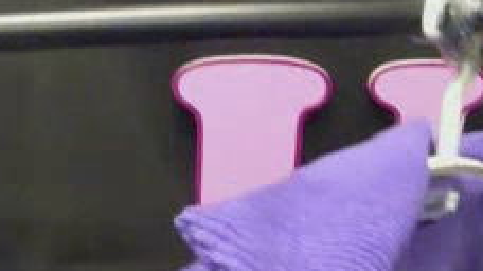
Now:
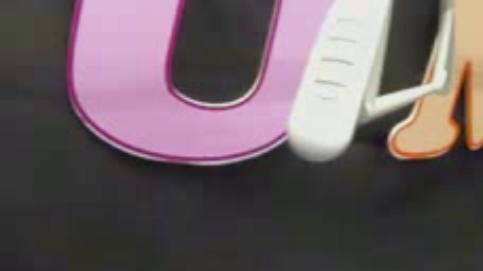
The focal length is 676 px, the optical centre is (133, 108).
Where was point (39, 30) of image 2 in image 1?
[165, 197]
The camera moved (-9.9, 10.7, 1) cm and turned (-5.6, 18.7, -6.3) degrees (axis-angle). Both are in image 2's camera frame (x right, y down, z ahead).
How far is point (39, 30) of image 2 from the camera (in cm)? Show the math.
Same point in image 1: (165, 197)
Lens distortion: too large to triangulate
Depth ≈ 60.2 cm
